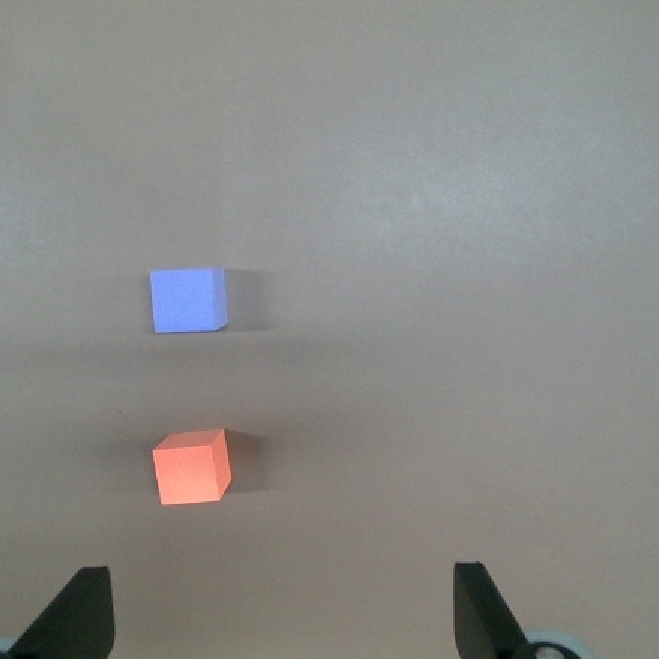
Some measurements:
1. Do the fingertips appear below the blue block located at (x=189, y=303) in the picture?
yes
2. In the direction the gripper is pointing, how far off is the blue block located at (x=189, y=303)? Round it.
0.41 m
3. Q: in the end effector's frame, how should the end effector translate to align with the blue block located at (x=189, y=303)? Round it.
left 0.11 m / up 0.07 m
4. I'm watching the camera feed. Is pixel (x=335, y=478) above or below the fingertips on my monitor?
above
